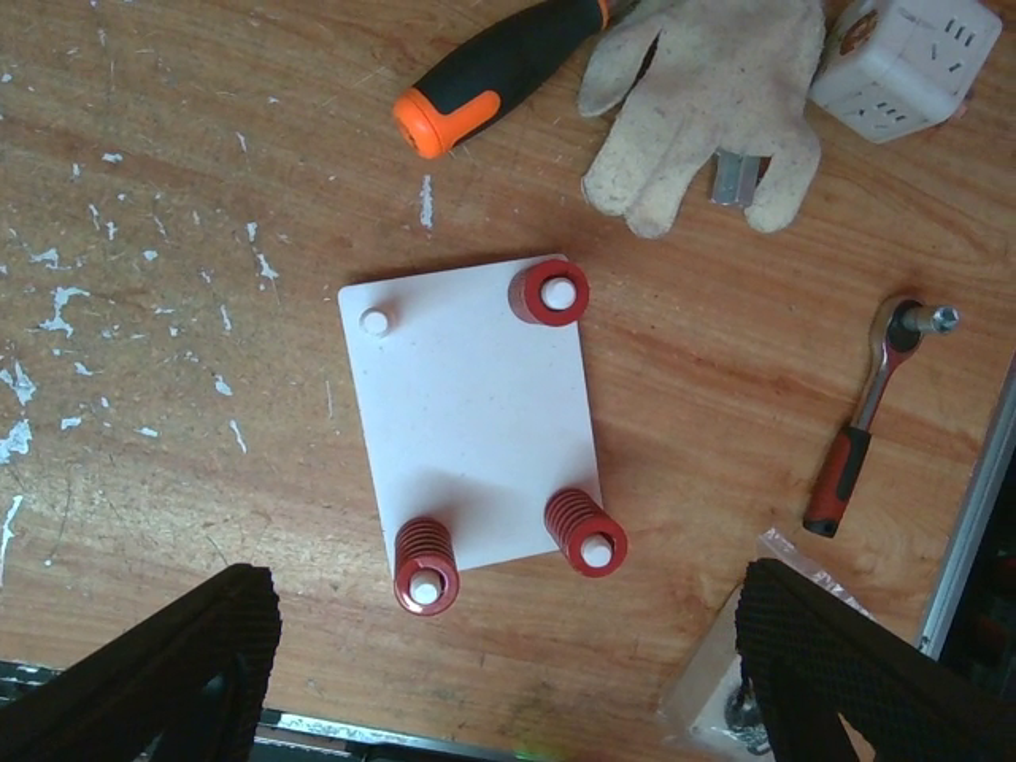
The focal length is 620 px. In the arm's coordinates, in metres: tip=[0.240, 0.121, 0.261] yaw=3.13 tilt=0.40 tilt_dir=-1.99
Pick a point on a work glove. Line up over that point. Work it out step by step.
Work glove: at (727, 64)
Going straight down, the gripper lands at: (442, 398)
Error right in the picture ≈ 0.137 m
Error up in the picture ≈ 0.161 m
Picture right, in the arm's axes = (cos(yaw), sin(yaw)) = (cos(3.13), sin(3.13)) = (-1.000, 0.012)
Picture up, in the arm's axes = (-sin(yaw), cos(yaw)) = (-0.012, -1.000)
Move = error right × picture right + error up × picture up = 0.137 × (-1.000, 0.012) + 0.161 × (-0.012, -1.000) = (-0.139, -0.159) m
Goal = tip + move = (0.240, 0.121) + (-0.139, -0.159) = (0.101, -0.038) m
Distance to move = √((-0.139)² + (-0.159)²) = 0.211 m
Lined up to begin with (within 0.02 m)? 0.211 ≥ 0.02, so no
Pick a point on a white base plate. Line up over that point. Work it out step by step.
White base plate: at (470, 392)
Going straight down, the gripper lands at: (442, 398)
Error right in the picture ≈ 0.014 m
Error up in the picture ≈ 0.003 m
Picture right, in the arm's axes = (cos(yaw), sin(yaw)) = (cos(3.13), sin(3.13)) = (-1.000, 0.012)
Picture up, in the arm's axes = (-sin(yaw), cos(yaw)) = (-0.012, -1.000)
Move = error right × picture right + error up × picture up = 0.014 × (-1.000, 0.012) + 0.003 × (-0.012, -1.000) = (-0.014, -0.003) m
Goal = tip + move = (0.240, 0.121) + (-0.014, -0.003) = (0.226, 0.118) m
Distance to move = √((-0.014)² + (-0.003)²) = 0.014 m
Lined up to begin with (within 0.02 m)? 0.014 < 0.02, so yes
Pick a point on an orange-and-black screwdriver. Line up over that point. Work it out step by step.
Orange-and-black screwdriver: at (496, 70)
Going straight down, the gripper lands at: (442, 398)
Error right in the picture ≈ 0.027 m
Error up in the picture ≈ 0.157 m
Picture right, in the arm's axes = (cos(yaw), sin(yaw)) = (cos(3.13), sin(3.13)) = (-1.000, 0.012)
Picture up, in the arm's axes = (-sin(yaw), cos(yaw)) = (-0.012, -1.000)
Move = error right × picture right + error up × picture up = 0.027 × (-1.000, 0.012) + 0.157 × (-0.012, -1.000) = (-0.029, -0.157) m
Goal = tip + move = (0.240, 0.121) + (-0.029, -0.157) = (0.211, -0.036) m
Distance to move = √((-0.029)² + (-0.157)²) = 0.160 m
Lined up to begin with (within 0.02 m)? 0.160 ≥ 0.02, so no
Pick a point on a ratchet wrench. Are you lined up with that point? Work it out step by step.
Ratchet wrench: at (905, 318)
Going straight down, the gripper lands at: (442, 398)
Error right in the picture ≈ 0.269 m
Error up in the picture ≈ 0.038 m
Picture right, in the arm's axes = (cos(yaw), sin(yaw)) = (cos(3.13), sin(3.13)) = (-1.000, 0.012)
Picture up, in the arm's axes = (-sin(yaw), cos(yaw)) = (-0.012, -1.000)
Move = error right × picture right + error up × picture up = 0.269 × (-1.000, 0.012) + 0.038 × (-0.012, -1.000) = (-0.269, -0.035) m
Goal = tip + move = (0.240, 0.121) + (-0.269, -0.035) = (-0.029, 0.086) m
Distance to move = √((-0.269)² + (-0.035)²) = 0.271 m
Lined up (within 0.02 m)? 0.271 ≥ 0.02, so no
